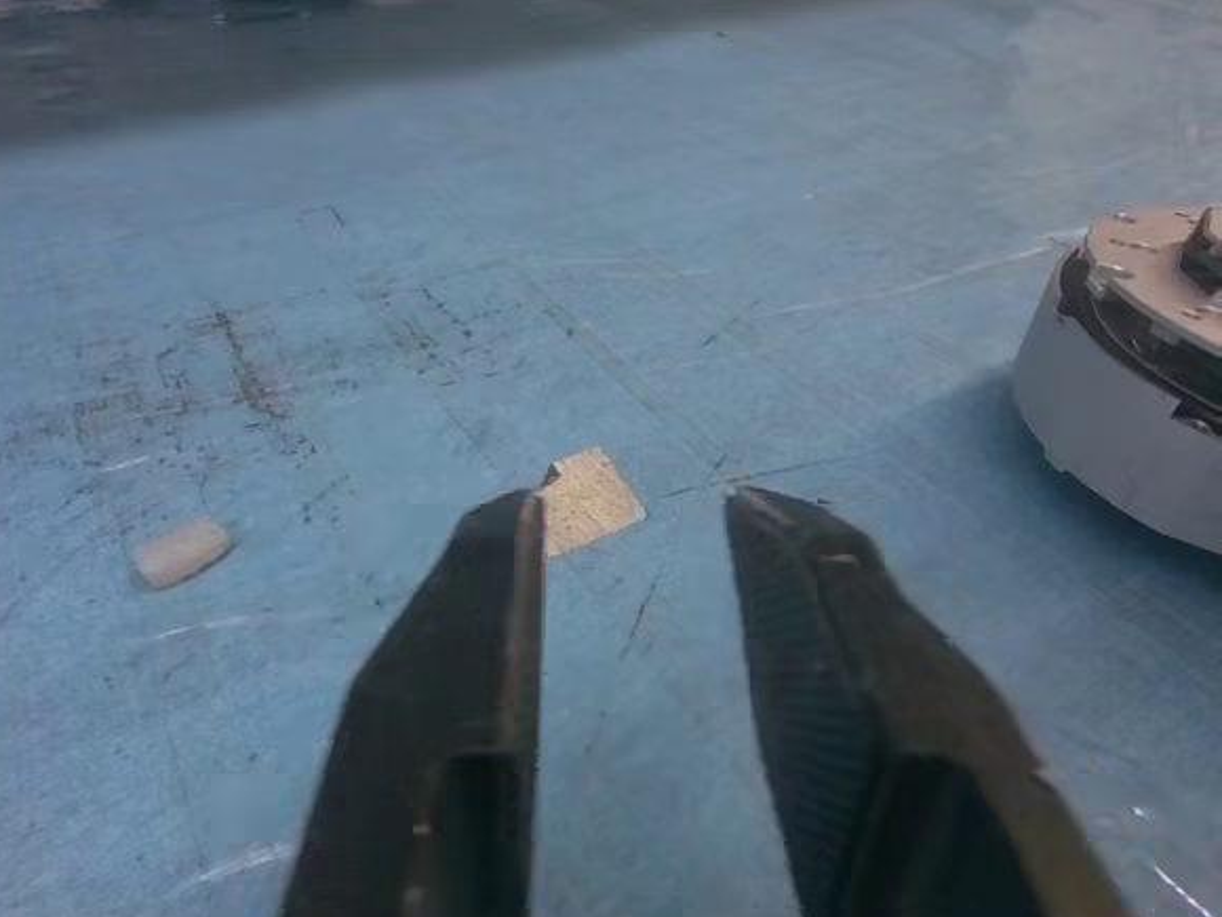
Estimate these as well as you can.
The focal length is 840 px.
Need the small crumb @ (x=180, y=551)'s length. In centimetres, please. 1.9 centimetres
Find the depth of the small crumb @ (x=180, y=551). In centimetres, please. 16.3 centimetres
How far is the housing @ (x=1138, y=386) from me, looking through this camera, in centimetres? 14.8 centimetres
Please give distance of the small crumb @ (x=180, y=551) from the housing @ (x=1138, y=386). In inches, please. 7.2 inches
